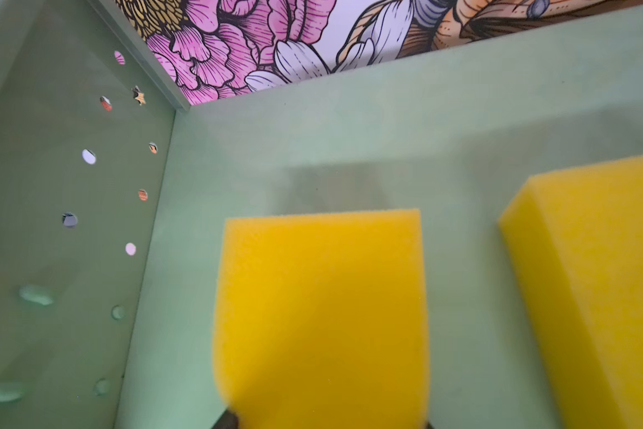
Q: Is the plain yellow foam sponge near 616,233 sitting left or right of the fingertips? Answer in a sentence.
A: With respect to the fingers, the plain yellow foam sponge near 616,233 is located on the right.
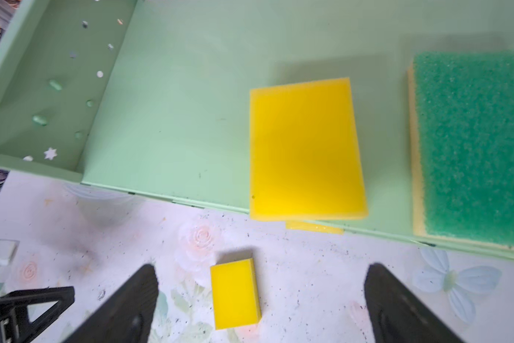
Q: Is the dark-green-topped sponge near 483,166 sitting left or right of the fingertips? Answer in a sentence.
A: With respect to the fingers, the dark-green-topped sponge near 483,166 is located on the right.
